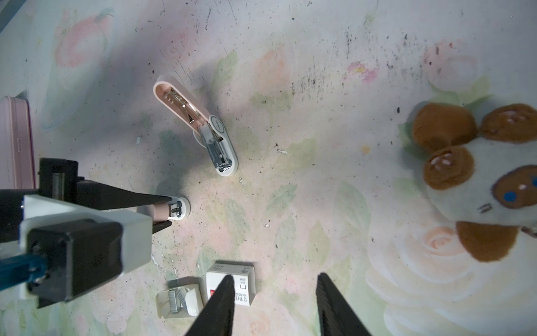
<question>Compute the displacement from the fingertips to the opened pink-and-white stapler seen at (x=203, y=128) in the end-effector frame. Use inches.</question>
<answer>Left: 3.0 in, then up: 1.4 in, then forward: 6.2 in.</answer>
<question>Compute the displacement from the fingertips to the brown-and-white plush toy seen at (x=479, y=174) in the end-effector frame. Use inches.</question>
<answer>Right: 5.4 in, then up: 1.3 in, then forward: 1.9 in.</answer>
<question>Compute the displacement from the fingertips to the staples seen at (x=175, y=302) in the end-effector frame. Use inches.</question>
<answer>Left: 5.1 in, then down: 6.7 in, then forward: 3.8 in.</answer>
